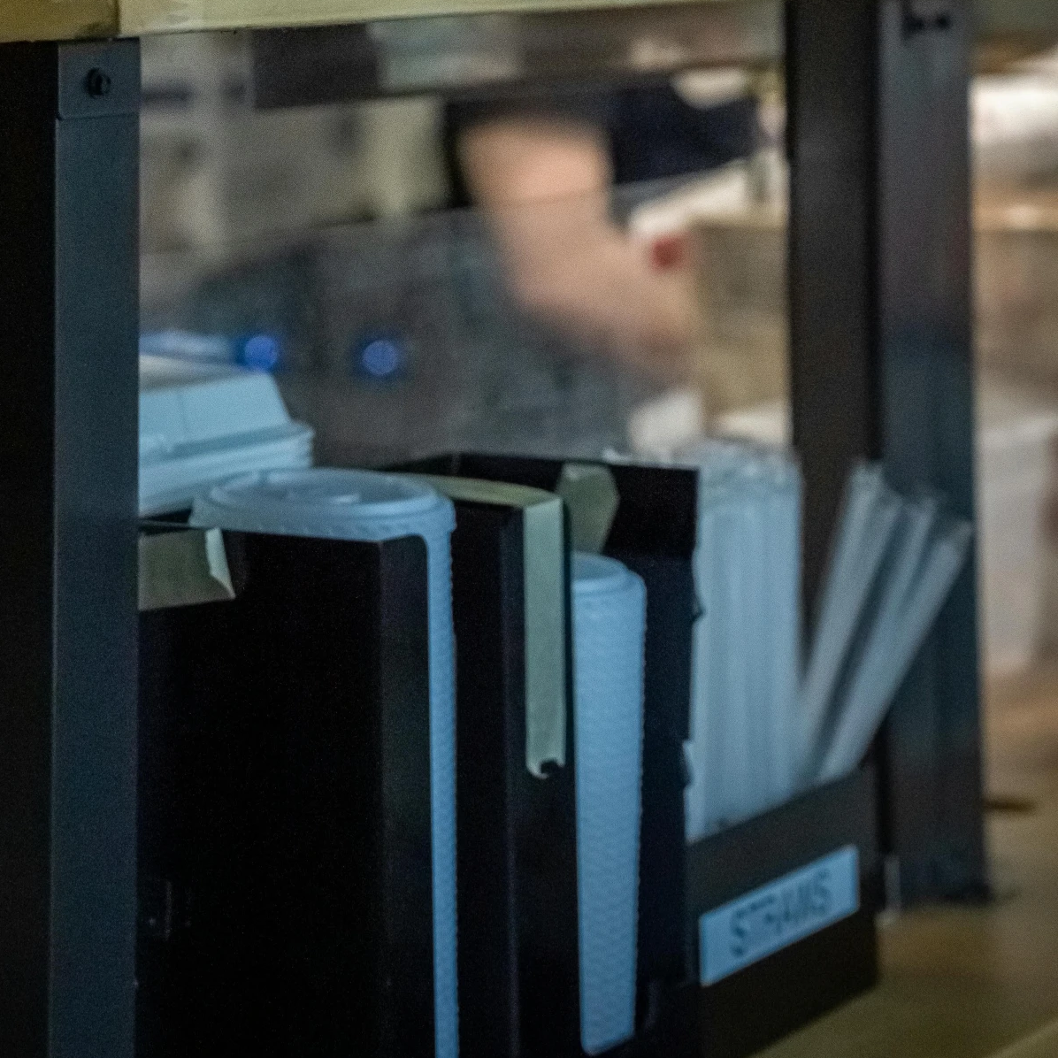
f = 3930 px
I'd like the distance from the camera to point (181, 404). About 196 cm
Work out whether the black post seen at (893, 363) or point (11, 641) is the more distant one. The black post seen at (893, 363)
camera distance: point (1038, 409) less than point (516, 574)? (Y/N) N
